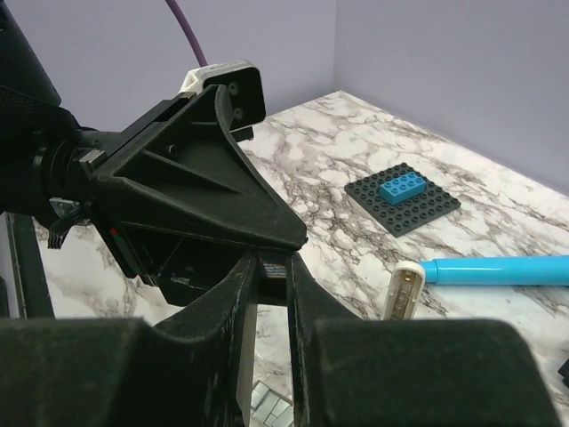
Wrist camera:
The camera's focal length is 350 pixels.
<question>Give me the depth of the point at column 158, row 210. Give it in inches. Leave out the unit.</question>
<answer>5.4</answer>
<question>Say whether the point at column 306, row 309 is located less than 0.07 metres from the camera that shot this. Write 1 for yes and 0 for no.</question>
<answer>0</answer>
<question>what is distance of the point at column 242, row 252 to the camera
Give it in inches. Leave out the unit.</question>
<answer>6.6</answer>
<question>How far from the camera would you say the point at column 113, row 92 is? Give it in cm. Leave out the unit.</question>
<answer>60.5</answer>
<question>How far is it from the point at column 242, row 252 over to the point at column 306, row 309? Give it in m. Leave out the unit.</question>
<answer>0.086</answer>
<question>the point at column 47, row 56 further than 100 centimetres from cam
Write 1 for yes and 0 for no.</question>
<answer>0</answer>
